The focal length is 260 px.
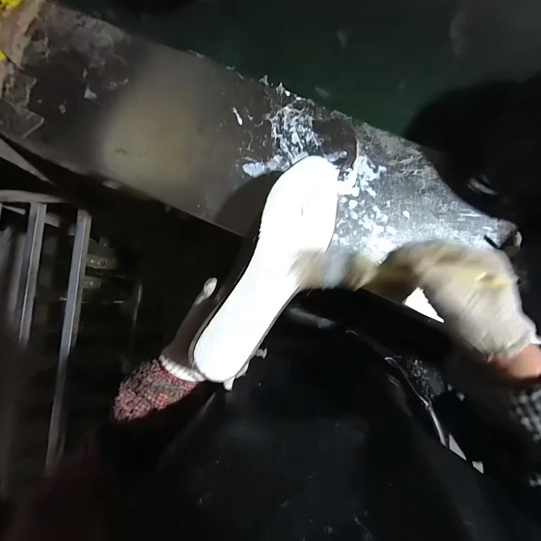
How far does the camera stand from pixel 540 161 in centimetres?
31.4

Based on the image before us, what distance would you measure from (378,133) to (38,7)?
537mm

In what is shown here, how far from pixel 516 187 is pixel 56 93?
0.646 meters

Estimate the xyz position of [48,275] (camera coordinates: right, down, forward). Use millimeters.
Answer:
(-613, 13, 709)

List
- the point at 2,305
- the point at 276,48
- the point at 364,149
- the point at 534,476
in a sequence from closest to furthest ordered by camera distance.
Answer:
the point at 534,476 → the point at 364,149 → the point at 276,48 → the point at 2,305

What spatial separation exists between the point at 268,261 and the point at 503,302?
0.202 meters

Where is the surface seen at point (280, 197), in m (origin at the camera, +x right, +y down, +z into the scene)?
(0.010, -0.078, 0.272)

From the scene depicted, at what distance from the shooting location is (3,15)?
382 millimetres

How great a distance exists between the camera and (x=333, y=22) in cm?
37.7

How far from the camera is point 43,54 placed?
1.235ft

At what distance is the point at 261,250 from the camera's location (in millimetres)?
263

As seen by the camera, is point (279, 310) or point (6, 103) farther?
point (6, 103)

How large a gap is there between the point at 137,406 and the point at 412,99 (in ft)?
1.792

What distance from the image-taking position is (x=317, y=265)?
0.856 feet

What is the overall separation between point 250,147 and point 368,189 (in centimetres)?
17.2

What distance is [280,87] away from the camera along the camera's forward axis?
0.374 meters

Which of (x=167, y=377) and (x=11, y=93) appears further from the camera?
(x=11, y=93)

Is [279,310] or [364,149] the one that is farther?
[364,149]

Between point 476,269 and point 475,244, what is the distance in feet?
0.522

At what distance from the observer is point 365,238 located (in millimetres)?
337

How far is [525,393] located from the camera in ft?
0.694

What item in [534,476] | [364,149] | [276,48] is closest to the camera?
[534,476]

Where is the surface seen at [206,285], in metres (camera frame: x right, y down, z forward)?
(-0.071, 0.016, 0.286)
